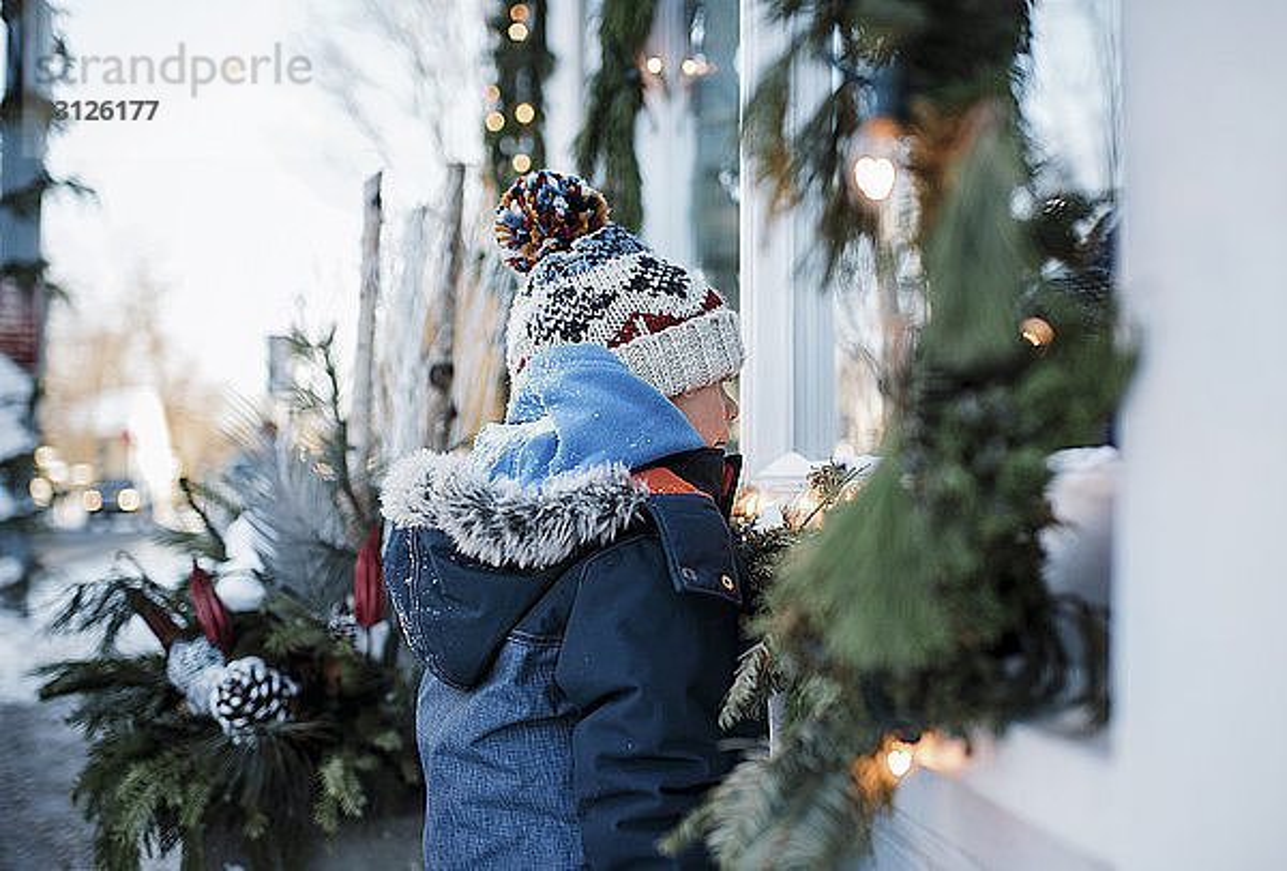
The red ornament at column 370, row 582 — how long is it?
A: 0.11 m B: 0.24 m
A

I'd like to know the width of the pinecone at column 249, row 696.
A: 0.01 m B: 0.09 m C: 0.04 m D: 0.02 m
B

